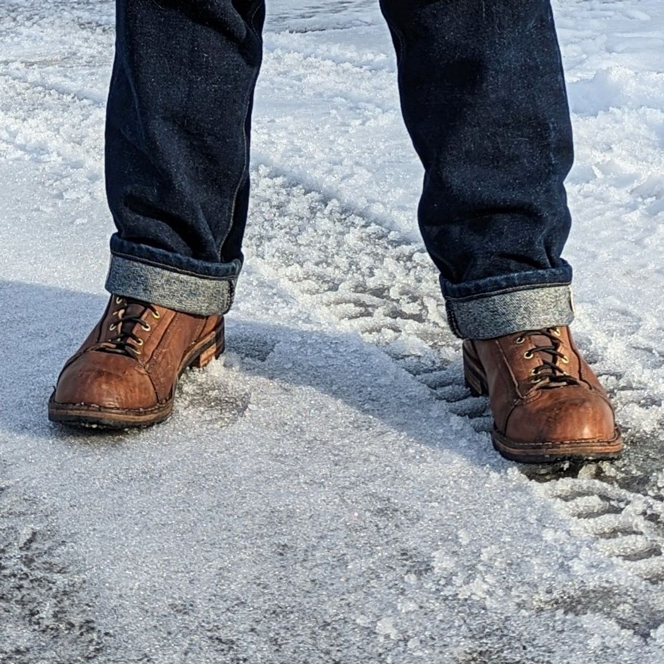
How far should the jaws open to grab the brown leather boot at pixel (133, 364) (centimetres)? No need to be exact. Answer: 11 cm
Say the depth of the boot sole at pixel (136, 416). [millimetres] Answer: 1447 mm
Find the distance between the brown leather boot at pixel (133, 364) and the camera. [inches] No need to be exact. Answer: 58 in
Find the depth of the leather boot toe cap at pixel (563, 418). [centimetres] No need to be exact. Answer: 138 cm
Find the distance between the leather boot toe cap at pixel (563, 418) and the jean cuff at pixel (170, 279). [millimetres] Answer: 385 mm
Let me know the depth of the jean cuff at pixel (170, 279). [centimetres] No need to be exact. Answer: 149 cm
